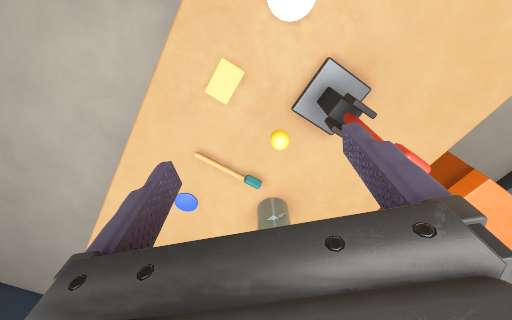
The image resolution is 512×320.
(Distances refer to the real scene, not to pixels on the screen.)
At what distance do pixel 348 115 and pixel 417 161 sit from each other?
0.604ft

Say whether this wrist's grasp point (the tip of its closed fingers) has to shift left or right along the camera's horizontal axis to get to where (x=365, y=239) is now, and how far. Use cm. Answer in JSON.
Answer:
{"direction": "right", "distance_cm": 2.6}

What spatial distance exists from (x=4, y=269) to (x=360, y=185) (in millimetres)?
3188

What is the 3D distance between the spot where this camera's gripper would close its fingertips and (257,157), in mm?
485

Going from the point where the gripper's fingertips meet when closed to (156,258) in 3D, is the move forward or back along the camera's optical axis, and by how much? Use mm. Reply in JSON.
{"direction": "back", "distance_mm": 87}

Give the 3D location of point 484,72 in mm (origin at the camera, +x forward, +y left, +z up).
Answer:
(525, -518, 198)

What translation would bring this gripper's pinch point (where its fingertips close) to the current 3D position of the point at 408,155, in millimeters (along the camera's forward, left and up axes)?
(102, -167, 3)

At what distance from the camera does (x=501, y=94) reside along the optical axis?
549 millimetres

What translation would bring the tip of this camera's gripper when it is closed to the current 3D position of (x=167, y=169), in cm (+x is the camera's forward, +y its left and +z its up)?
(-0.6, 5.6, -0.8)

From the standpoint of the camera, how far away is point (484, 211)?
731 mm

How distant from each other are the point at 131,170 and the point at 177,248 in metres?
0.680

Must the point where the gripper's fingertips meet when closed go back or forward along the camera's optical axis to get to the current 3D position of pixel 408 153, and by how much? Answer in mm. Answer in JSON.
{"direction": "forward", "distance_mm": 103}

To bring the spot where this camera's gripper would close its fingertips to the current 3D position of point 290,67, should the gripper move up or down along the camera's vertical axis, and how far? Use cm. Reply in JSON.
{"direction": "up", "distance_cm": 20.6}

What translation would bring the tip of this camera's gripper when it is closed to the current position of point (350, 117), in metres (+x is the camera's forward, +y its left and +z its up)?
(0.259, -0.168, 0.073)

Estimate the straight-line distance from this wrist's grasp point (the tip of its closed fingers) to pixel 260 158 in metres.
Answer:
0.486

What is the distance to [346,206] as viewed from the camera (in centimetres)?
72.3

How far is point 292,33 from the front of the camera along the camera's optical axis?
1.601ft

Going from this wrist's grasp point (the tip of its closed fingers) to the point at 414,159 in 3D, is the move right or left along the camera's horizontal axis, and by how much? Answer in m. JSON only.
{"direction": "right", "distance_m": 0.174}

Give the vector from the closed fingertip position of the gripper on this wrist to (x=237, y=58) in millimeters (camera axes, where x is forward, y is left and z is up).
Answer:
(360, 41, 222)

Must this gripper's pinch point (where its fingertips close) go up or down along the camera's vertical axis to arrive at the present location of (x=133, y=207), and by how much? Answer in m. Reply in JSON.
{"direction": "down", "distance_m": 0.026}
